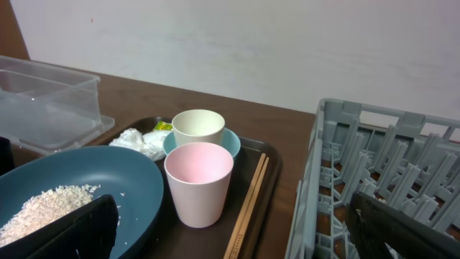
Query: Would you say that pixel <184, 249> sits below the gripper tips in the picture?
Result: yep
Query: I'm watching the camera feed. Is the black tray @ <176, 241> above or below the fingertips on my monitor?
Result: below
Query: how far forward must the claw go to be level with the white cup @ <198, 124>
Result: ~256 millimeters
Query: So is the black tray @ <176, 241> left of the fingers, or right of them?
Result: left
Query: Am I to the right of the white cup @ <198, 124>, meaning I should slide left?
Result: yep
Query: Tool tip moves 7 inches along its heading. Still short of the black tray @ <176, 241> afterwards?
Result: nope
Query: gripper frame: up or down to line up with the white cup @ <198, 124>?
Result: down
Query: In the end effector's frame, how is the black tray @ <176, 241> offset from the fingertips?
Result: 59 millimeters to the left, then 157 millimeters down, then 116 millimeters forward
